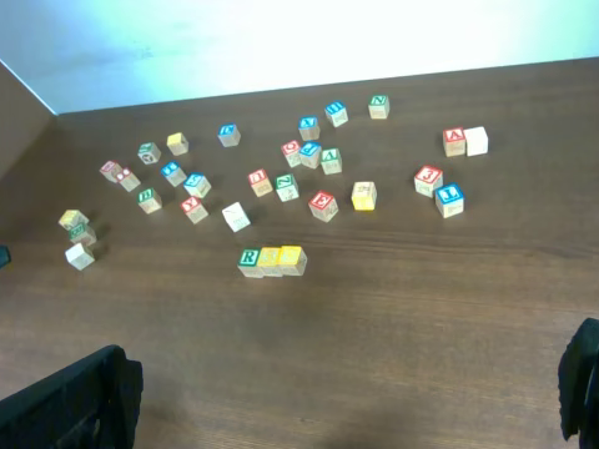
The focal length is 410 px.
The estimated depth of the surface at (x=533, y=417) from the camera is 38.9 cm.
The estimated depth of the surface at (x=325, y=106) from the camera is 81.6 cm.
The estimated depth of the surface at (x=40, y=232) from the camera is 84.1 cm.
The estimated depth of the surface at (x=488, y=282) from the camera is 48.8 cm.
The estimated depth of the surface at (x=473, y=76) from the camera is 73.8 cm.
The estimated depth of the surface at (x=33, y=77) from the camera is 107.1 cm.
